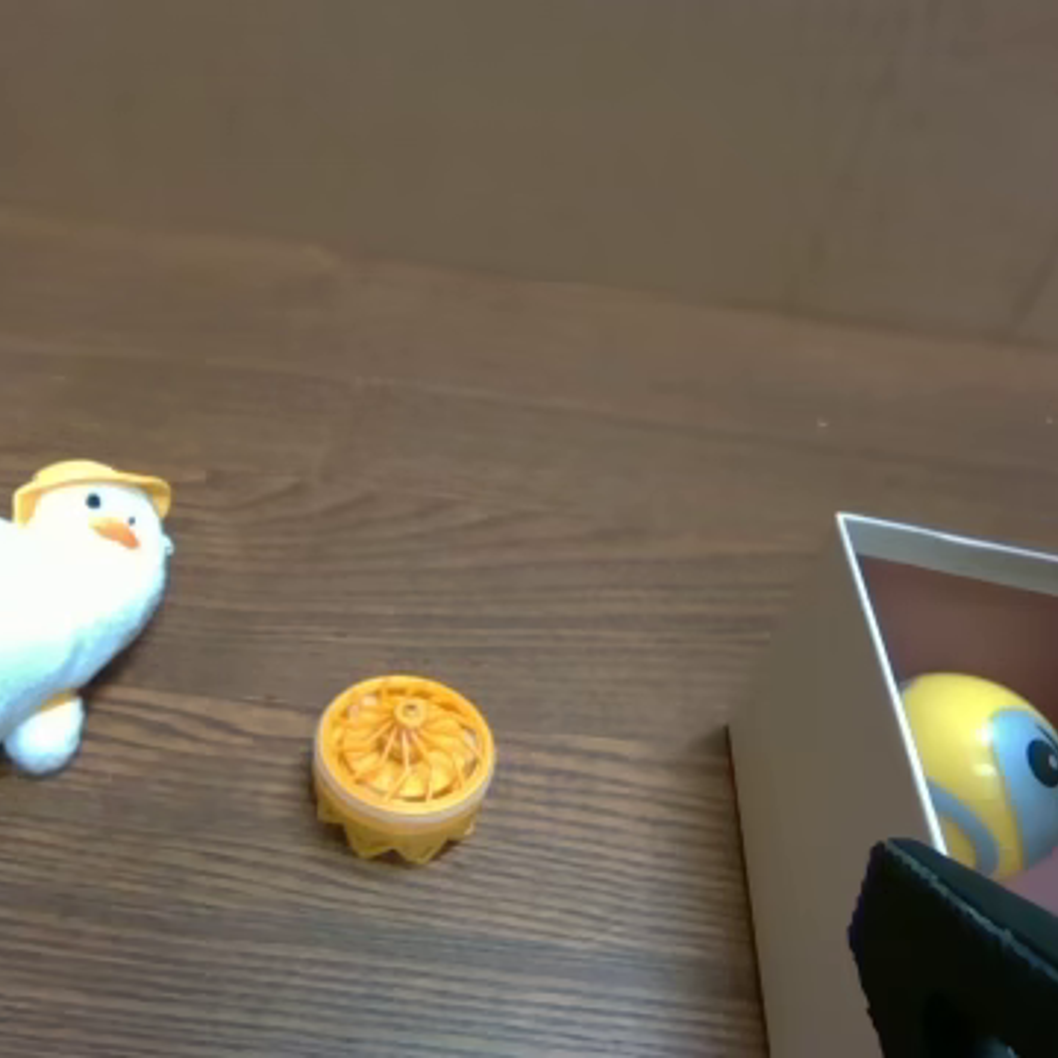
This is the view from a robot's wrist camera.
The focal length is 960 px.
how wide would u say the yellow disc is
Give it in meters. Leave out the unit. 0.048
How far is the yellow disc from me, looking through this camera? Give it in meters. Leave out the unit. 0.275
